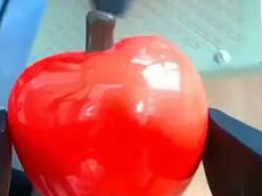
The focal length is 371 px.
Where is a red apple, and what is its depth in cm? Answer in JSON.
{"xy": [106, 135], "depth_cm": 8.4}
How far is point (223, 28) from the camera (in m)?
0.273
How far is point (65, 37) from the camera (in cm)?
37.7
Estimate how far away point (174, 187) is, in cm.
9.0
